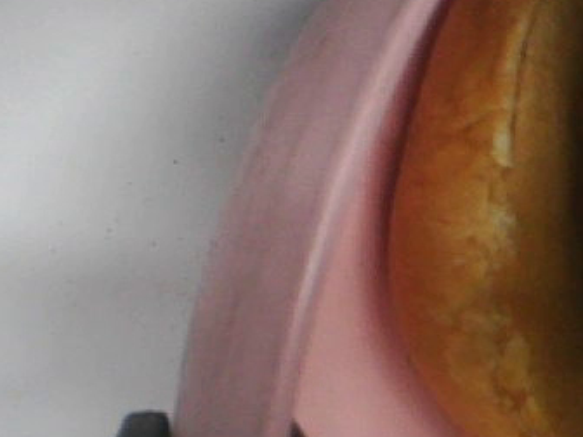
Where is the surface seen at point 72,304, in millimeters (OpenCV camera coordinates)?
(-45, 18, 175)

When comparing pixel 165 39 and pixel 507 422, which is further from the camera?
pixel 165 39

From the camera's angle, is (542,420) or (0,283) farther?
(0,283)

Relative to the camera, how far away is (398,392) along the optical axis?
5.43 inches

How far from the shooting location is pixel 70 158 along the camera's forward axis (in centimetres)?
17.0

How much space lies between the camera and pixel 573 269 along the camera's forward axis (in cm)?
12.5

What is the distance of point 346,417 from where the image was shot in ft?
0.433

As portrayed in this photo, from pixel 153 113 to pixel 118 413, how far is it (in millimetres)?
67

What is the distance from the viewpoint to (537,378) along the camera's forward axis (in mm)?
123

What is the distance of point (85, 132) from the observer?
0.561ft

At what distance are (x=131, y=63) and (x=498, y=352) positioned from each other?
0.311ft

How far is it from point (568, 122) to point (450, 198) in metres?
0.019

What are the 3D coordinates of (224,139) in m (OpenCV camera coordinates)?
(-0.015, -0.018, 0.193)

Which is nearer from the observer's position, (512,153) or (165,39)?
(512,153)

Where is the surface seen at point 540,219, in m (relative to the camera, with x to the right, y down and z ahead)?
(0.033, 0.000, 0.122)

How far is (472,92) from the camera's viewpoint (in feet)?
0.404

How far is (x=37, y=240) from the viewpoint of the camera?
16.8 cm

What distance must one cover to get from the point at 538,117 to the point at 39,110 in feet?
0.301

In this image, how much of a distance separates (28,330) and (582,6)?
114 millimetres

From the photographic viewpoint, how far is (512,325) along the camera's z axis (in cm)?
12.2
